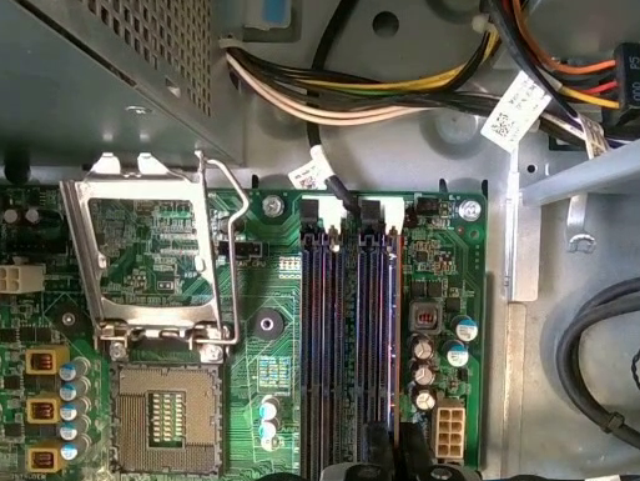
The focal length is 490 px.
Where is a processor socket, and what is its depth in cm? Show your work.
Pixel: (161, 417)
Endpoints: (167, 366), (167, 472)
Span in the image = 472 - 366 = 106 px
Real span ~ 4.1 cm
Distance = focal length * real span / span in the image = 490 * 4.1 / 106 = 19.0 cm
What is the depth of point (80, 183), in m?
0.16
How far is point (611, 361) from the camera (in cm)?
20.0
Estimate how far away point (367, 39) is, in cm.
18.8
